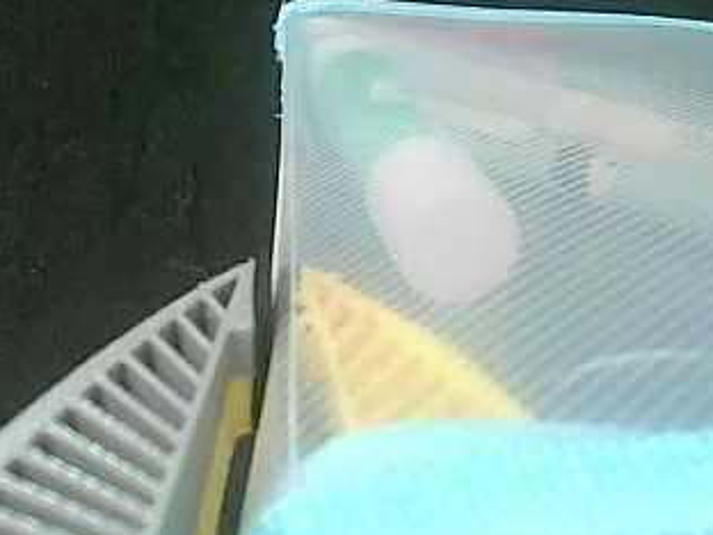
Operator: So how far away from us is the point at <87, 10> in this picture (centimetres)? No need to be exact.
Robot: 34 centimetres
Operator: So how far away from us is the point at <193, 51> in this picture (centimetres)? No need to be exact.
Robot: 34 centimetres
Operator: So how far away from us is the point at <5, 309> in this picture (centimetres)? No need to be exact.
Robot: 33 centimetres
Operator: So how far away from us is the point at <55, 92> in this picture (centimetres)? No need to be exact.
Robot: 34 centimetres
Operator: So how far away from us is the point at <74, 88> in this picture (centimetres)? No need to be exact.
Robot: 34 centimetres
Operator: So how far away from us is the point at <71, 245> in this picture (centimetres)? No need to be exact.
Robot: 33 centimetres
